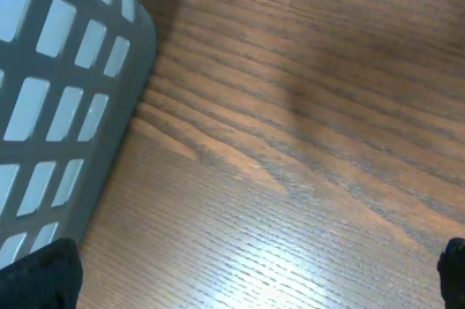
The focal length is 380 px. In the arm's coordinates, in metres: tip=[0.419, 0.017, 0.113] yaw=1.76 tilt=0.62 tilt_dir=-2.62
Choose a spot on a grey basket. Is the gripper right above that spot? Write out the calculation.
Grey basket: pixel (21, 36)
Where the gripper would land: (301, 214)
Gap right in the image: about -0.080 m
Gap up in the image: about 0.067 m
Image right, in the arm's axes = (cos(yaw), sin(yaw)) = (cos(1.76), sin(1.76)) = (-0.188, 0.982)
Image up, in the arm's axes = (-sin(yaw), cos(yaw)) = (-0.982, -0.188)
Move = gap right * image right + gap up * image up = -0.080 * (-0.188, 0.982) + 0.067 * (-0.982, -0.188) = (-0.051, -0.091) m
Goal = tip + move = (0.419, 0.017) + (-0.051, -0.091) = (0.368, -0.074) m
Length of the move = sqrt((-0.051)^2 + (-0.091)^2) = 0.104 m
Lined up (within 0.02 m)? 0.104 >= 0.02, so no
